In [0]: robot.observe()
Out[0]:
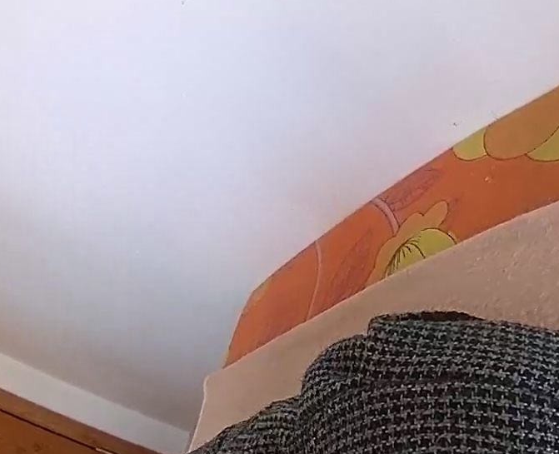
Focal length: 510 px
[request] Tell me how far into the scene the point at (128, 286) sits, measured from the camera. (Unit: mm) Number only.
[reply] 635
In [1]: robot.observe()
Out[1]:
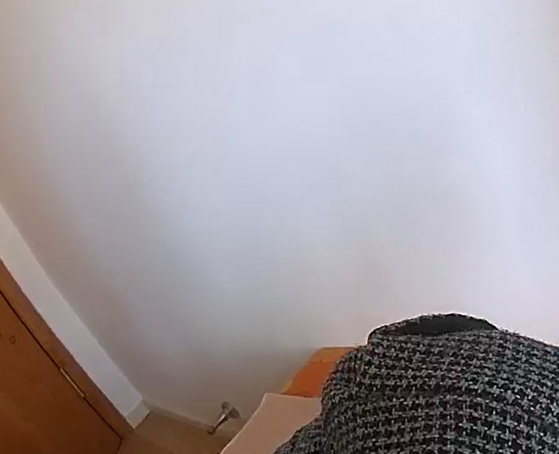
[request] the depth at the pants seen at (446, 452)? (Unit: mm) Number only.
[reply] 84
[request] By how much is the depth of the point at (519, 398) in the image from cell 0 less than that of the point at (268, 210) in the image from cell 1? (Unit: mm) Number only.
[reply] 472
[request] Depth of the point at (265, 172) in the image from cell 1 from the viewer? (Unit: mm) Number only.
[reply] 531
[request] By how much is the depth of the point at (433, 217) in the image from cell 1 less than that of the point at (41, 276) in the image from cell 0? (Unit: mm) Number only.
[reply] 290
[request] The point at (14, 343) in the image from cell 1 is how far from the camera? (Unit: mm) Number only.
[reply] 1447
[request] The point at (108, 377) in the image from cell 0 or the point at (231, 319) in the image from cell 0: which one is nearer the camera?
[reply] point at (231, 319) in the image from cell 0
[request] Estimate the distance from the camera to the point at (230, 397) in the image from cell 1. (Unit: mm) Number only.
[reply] 1060
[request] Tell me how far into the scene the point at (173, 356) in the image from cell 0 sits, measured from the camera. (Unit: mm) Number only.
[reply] 854
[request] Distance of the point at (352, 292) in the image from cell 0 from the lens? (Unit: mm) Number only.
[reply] 307
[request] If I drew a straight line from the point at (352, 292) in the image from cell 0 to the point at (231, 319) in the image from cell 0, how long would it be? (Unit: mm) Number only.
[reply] 351
